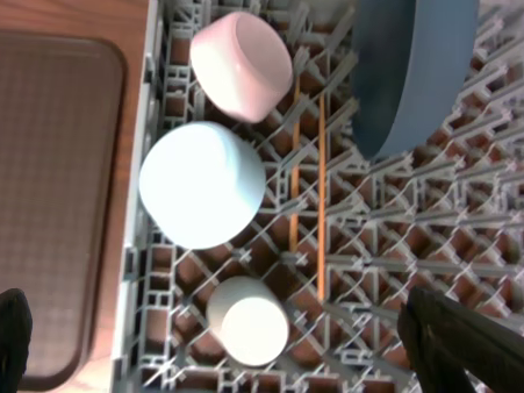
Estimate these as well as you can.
the cup grip opening: 6 centimetres
the chopsticks camera depth: 44 centimetres
the cup or the plate in front: The plate
the cream bowl @ (242,65) depth: 36 centimetres
the light blue bowl @ (202,184) z distance from camera: 31 centimetres
the cream bowl @ (242,65) grasp width: 11 centimetres
